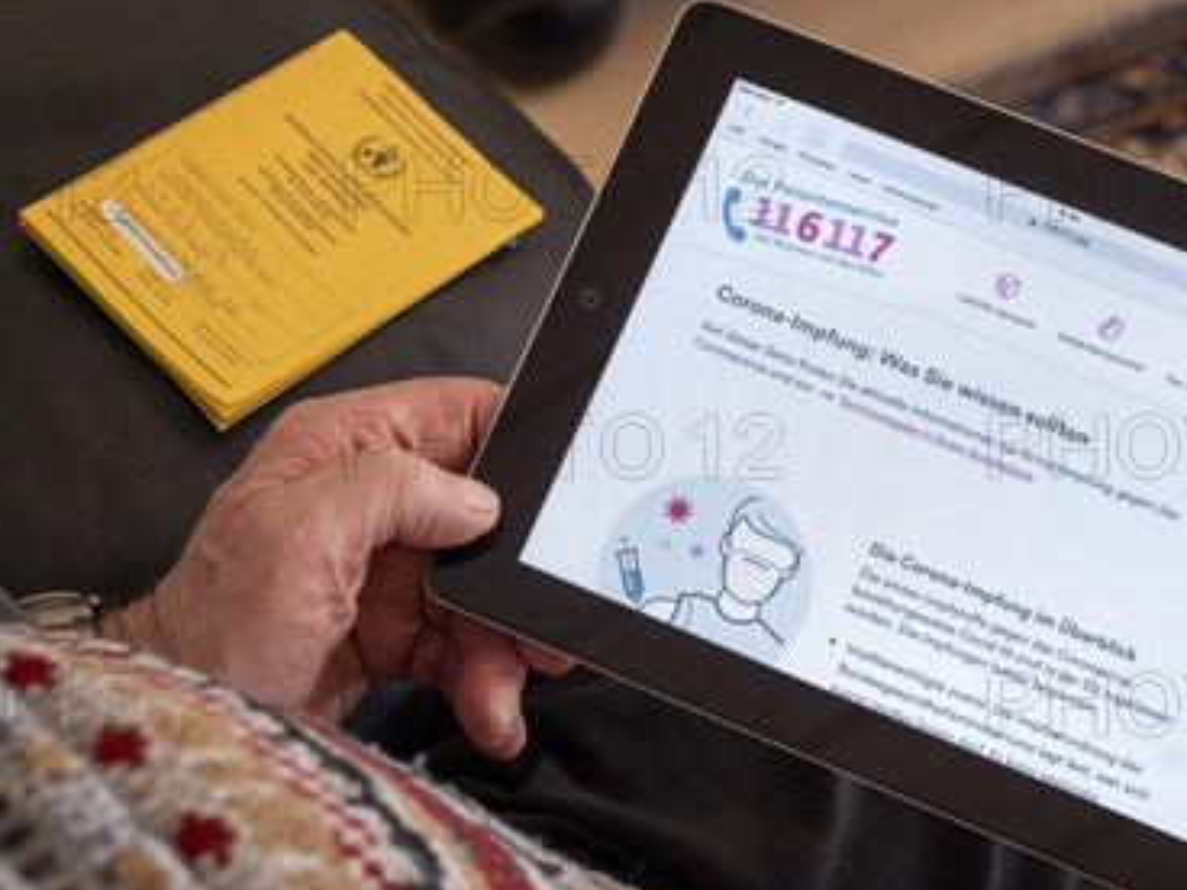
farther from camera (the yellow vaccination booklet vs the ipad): The yellow vaccination booklet
